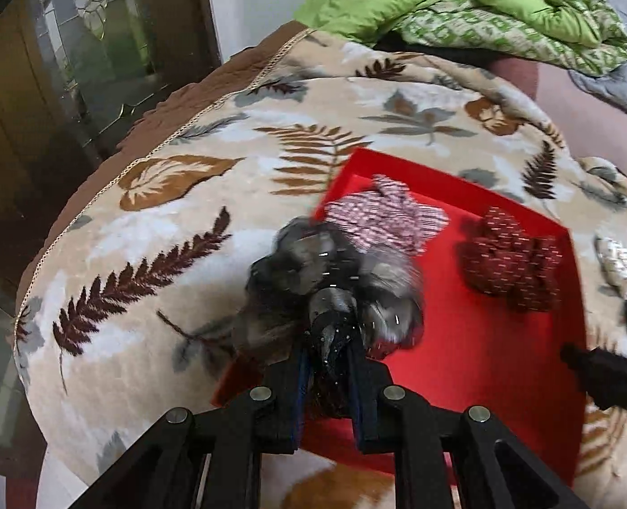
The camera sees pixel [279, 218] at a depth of 24 centimetres.
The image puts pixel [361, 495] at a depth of 11 centimetres.
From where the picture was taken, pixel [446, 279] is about 19 centimetres away.
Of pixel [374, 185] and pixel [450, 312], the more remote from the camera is pixel [374, 185].
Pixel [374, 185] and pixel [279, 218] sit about 9 centimetres from each other.
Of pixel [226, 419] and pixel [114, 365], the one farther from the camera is pixel [114, 365].
